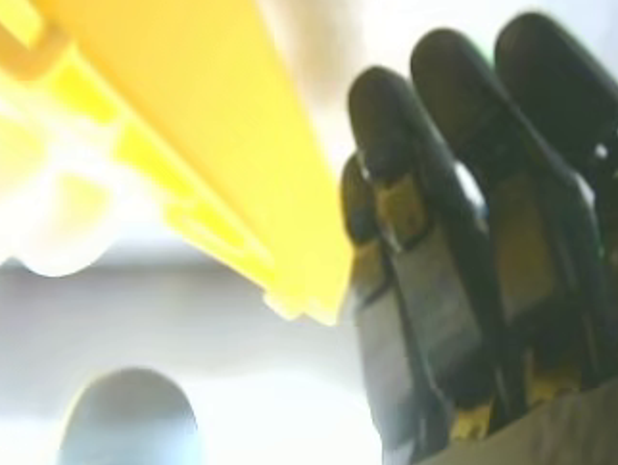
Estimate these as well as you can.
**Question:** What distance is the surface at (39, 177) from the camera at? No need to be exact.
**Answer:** It's about 10 inches away.

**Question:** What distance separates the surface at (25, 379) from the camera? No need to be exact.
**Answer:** Estimated at 20 inches.

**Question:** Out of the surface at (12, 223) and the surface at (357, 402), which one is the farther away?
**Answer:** I'd go with the surface at (357, 402).

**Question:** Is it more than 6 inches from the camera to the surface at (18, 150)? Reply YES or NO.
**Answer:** YES

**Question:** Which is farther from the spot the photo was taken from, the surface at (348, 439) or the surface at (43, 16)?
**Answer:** Probably the surface at (348, 439).

